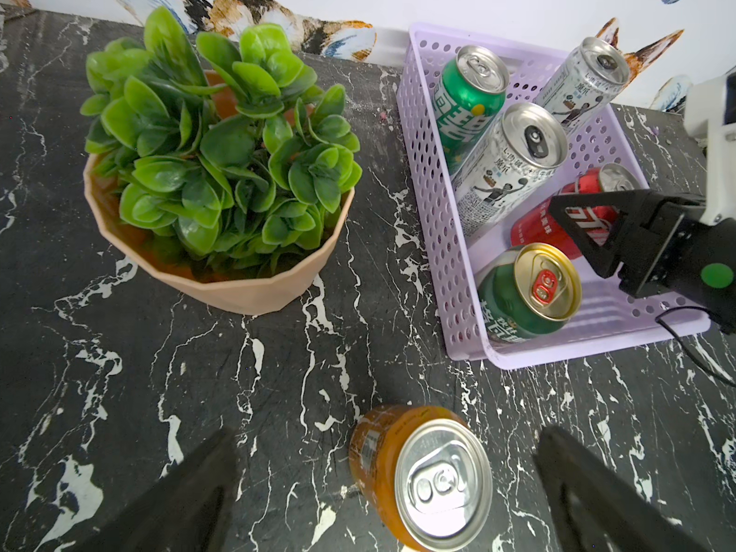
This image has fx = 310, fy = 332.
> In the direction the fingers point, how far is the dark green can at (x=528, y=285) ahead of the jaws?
It's 126 mm.
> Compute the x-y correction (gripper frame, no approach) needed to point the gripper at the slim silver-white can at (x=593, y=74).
It's 181 mm right and 106 mm up in the gripper's frame.
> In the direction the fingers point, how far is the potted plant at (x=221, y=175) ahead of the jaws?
It's 90 mm.
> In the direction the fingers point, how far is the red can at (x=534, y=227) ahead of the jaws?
It's 247 mm.
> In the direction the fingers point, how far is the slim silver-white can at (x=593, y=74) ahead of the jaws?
It's 261 mm.
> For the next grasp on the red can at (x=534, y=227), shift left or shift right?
Hmm, right.
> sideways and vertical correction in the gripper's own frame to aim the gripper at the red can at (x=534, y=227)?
To center the red can at (x=534, y=227) on the tool axis, the gripper moves 149 mm right and 26 mm down.
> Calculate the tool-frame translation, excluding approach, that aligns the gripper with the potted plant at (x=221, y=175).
The alignment correction needed for the potted plant at (x=221, y=175) in the tool frame is 82 mm left and 57 mm up.
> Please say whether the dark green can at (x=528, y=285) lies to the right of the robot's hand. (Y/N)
Y
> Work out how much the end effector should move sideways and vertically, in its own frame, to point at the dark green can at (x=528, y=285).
The sideways and vertical offset from the gripper's axis to the dark green can at (x=528, y=285) is 94 mm right and 21 mm down.
